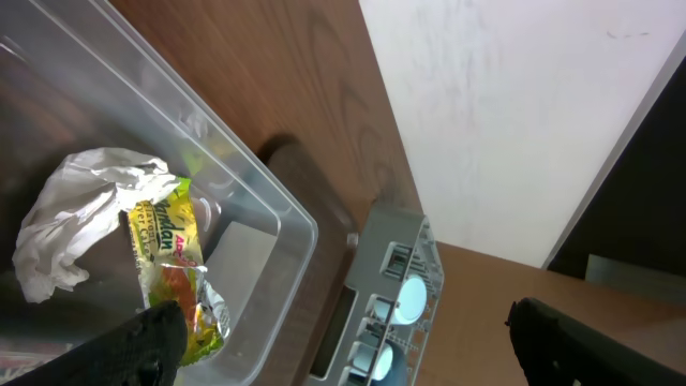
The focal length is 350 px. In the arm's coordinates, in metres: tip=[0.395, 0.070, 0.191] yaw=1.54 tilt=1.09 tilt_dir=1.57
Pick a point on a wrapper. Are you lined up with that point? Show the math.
Wrapper: at (163, 225)
Going straight down, the gripper lands at: (0, 180)
Offset right in the picture ≈ 0.063 m
Offset up in the picture ≈ -0.050 m
Picture right, in the arm's axes = (cos(yaw), sin(yaw)) = (cos(1.54), sin(1.54)) = (0.031, 1.000)
Picture up, in the arm's axes = (-sin(yaw), cos(yaw)) = (-1.000, 0.031)
Move = offset right × picture right + offset up × picture up = 0.063 × (0.031, 1.000) + (-0.050) × (-1.000, 0.031) = (0.052, 0.061) m
Goal = tip + move = (0.395, 0.070) + (0.052, 0.061) = (0.447, 0.131) m
Distance to move = √(0.052² + 0.061²) = 0.080 m
Lined up (within 0.02 m)? 0.080 ≥ 0.02, so no
